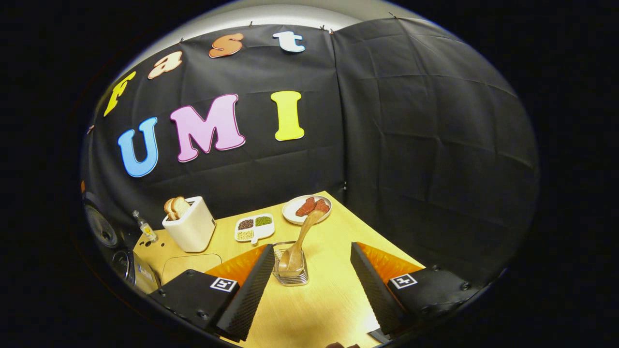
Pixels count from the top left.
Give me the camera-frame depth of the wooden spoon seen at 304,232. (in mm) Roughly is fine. roughly 295 mm
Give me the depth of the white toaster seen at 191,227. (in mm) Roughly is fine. roughly 376 mm
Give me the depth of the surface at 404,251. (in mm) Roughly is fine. roughly 757 mm
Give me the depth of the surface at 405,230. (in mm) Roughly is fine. roughly 749 mm
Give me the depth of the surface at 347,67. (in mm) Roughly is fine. roughly 752 mm
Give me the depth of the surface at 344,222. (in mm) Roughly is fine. roughly 532 mm
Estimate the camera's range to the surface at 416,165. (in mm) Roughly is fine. roughly 643 mm
